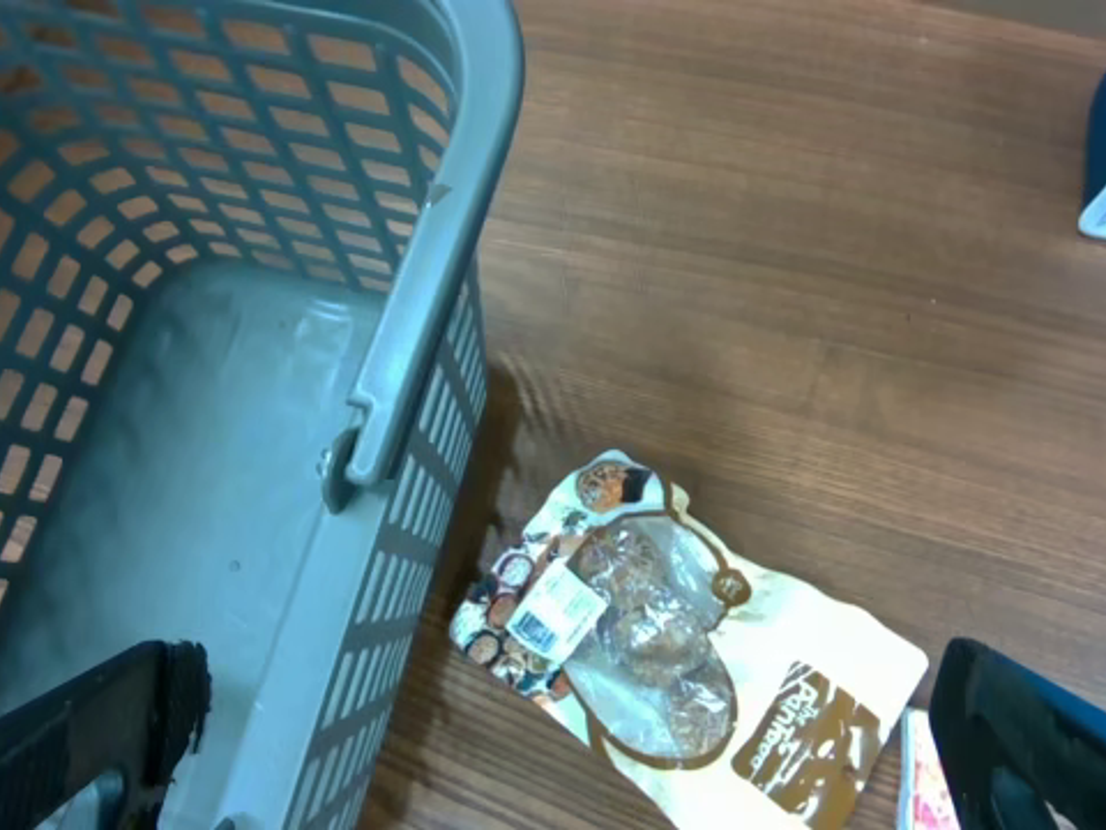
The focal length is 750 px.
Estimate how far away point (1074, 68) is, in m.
0.523
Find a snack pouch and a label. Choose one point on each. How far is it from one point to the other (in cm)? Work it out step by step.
Snack pouch: pixel (731, 681), depth ≈ 40.1 cm
Label: pixel (556, 614), depth ≈ 41.8 cm
Gap across the image ≈ 10.0 cm
Depth gap = 41.8 - 40.1 = 1.7 cm
Straight-line distance = √(gap across the image² + depth gap²) = √(10.0² + 1.7²) = 10.1 cm
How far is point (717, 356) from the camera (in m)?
0.480
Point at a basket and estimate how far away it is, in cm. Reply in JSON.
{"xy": [157, 194], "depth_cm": 41.4}
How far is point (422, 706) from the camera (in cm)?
43.3
